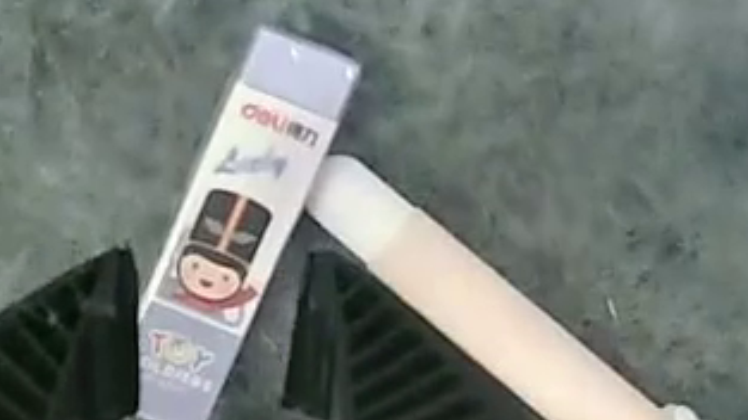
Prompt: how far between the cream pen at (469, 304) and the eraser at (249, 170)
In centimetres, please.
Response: 3.8

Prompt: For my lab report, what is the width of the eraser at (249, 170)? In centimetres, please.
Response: 1.6

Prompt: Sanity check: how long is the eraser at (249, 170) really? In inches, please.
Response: 2.4

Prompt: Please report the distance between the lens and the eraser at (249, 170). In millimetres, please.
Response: 152

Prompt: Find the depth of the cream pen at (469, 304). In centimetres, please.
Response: 15.7

